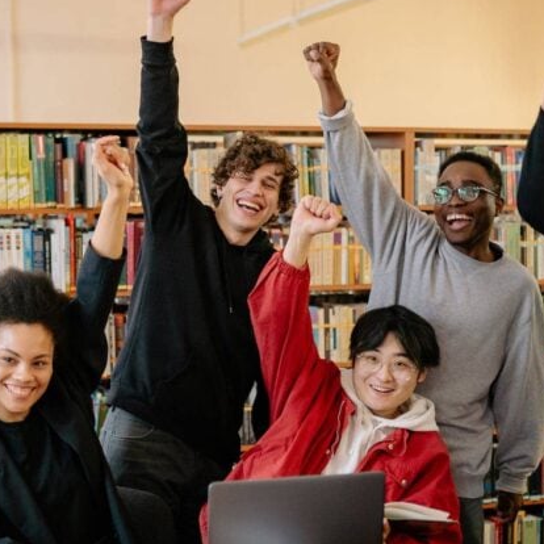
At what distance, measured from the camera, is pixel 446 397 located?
263 cm

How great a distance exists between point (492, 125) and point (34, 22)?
295 cm

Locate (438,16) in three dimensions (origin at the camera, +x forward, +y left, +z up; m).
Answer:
(6.95, -1.07, 1.64)

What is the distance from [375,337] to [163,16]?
94cm

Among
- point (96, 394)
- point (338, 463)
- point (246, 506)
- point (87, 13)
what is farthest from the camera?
point (87, 13)

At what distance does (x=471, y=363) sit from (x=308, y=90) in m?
4.37

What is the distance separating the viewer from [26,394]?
7.88ft

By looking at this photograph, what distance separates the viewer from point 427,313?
265 centimetres

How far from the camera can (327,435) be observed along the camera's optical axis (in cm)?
255

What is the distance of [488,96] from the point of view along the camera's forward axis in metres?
7.06

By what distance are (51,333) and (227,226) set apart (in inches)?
21.7

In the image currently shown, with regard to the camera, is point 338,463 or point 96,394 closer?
point 338,463

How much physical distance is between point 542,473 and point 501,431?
275cm

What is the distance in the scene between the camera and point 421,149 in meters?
5.35

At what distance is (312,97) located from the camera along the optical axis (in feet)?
22.2

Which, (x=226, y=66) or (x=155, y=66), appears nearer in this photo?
(x=155, y=66)

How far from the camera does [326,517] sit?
2005 millimetres

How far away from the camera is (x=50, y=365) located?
2.46 meters

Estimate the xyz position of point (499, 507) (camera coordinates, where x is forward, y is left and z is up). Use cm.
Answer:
(285, -60, -62)

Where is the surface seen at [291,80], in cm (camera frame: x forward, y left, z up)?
(674, -12, 119)

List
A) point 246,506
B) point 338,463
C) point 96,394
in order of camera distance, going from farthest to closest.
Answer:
1. point 96,394
2. point 338,463
3. point 246,506

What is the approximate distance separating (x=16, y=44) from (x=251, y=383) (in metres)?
4.18

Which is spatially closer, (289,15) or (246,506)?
(246,506)
